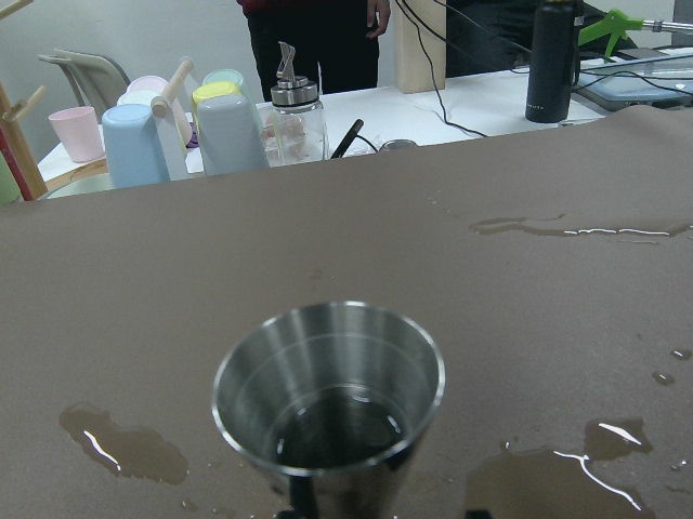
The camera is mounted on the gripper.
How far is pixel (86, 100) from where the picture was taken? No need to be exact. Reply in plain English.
The camera is separated from pixel (86, 100) by 135 cm.
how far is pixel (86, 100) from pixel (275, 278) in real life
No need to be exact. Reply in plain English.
Measured point to point, pixel (275, 278) and pixel (86, 100) are 128 cm apart.
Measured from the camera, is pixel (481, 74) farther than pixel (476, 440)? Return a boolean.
true
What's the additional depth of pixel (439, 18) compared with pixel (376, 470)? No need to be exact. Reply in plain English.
In this image, pixel (439, 18) is behind pixel (376, 470) by roughly 92 cm.
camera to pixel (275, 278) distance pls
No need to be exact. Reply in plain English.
In this image, the depth of pixel (275, 278) is roughly 35 cm.
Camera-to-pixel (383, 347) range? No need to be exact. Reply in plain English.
The range from the camera to pixel (383, 347) is 12 cm.
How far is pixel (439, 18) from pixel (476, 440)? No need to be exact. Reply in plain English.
The distance of pixel (439, 18) from pixel (476, 440) is about 100 cm.
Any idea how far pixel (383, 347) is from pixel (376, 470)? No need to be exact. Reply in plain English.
Taking depth into account, pixel (383, 347) and pixel (376, 470) are 3 cm apart.
